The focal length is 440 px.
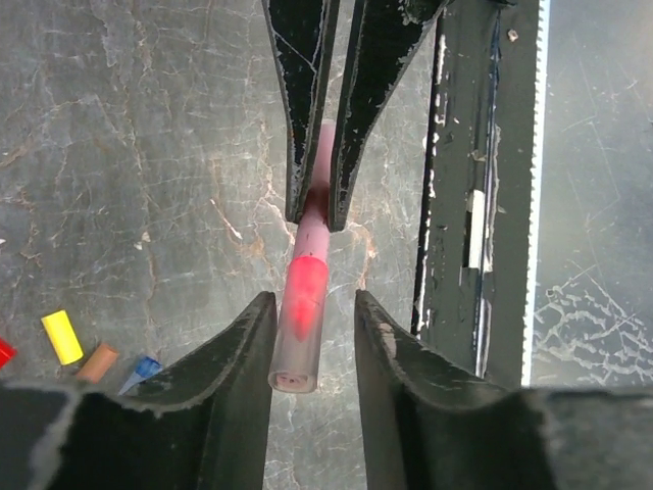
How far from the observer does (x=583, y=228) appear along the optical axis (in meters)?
0.444

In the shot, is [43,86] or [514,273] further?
[514,273]

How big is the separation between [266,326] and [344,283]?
22.2 centimetres

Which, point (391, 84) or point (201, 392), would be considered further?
point (391, 84)

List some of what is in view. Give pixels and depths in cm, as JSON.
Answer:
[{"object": "loose caps", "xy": [62, 337], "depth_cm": 25.1}, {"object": "cap", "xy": [299, 337], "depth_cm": 11.6}]

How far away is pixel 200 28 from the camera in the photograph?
30.4 centimetres

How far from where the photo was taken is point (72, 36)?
27.1 cm

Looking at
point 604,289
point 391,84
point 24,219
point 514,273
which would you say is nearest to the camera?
point 391,84

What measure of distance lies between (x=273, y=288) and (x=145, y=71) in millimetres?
168

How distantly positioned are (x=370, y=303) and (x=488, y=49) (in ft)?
1.208

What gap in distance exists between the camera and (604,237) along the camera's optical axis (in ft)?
1.498

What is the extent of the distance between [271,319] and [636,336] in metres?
0.491

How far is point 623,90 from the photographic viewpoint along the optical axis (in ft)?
1.596

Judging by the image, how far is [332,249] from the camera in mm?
334

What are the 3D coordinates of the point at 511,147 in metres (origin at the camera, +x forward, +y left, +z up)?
(0.412, -0.172, 0.091)

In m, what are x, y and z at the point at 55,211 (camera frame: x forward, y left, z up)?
(0.262, 0.163, 0.020)

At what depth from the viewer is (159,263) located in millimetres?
284

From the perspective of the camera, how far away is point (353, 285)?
340 mm
